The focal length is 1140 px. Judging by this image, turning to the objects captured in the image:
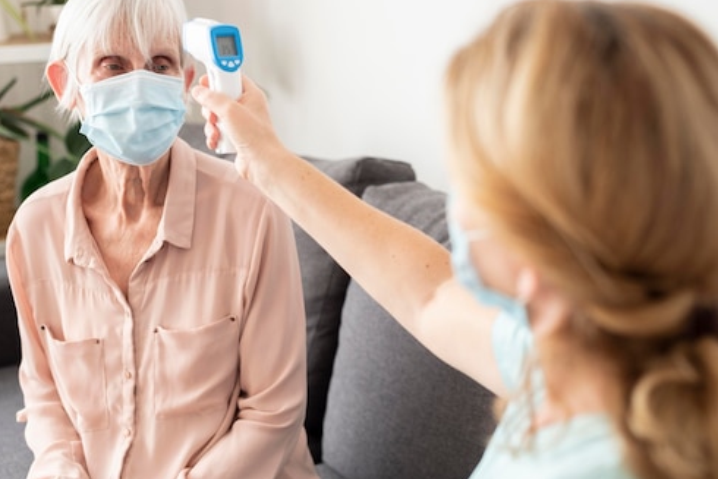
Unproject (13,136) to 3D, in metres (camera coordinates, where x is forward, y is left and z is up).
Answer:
(3.41, 1.03, 0.31)

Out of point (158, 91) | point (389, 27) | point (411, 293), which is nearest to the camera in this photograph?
point (411, 293)

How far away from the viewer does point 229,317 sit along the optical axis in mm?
1733

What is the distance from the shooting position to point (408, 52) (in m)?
2.44

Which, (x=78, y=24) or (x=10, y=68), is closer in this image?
(x=78, y=24)

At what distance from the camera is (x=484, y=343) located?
124cm

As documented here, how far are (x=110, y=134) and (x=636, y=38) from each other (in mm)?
1048

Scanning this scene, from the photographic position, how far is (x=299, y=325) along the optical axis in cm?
175

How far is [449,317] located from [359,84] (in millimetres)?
1407

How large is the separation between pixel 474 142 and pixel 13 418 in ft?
6.04

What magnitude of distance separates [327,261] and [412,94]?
1.52ft

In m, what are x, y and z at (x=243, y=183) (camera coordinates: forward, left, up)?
(1.79, 0.18, 0.09)

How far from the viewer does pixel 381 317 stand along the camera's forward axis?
1.98 meters

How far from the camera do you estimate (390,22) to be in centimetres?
249

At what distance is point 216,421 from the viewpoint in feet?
5.72

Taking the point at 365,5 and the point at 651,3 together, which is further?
the point at 365,5

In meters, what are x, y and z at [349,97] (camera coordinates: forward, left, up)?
(2.68, 0.02, 0.33)

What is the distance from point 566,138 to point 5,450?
1.77m

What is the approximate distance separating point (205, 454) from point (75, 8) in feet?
2.31

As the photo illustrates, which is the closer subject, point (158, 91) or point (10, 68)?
point (158, 91)

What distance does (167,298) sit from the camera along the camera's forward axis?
1753mm

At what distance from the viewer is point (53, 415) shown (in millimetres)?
1804

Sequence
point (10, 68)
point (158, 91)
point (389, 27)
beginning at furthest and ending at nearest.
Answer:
point (10, 68) → point (389, 27) → point (158, 91)
